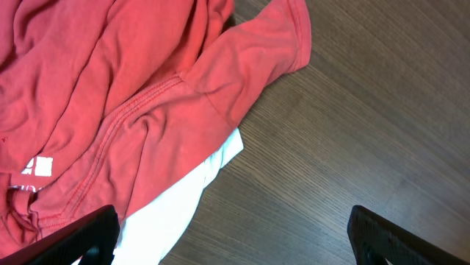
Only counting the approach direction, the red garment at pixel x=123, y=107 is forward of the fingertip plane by 0.100 m.
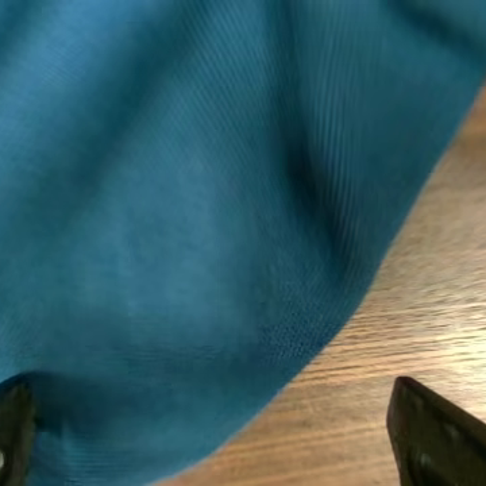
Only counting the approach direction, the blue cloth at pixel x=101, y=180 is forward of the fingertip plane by 0.018 m.
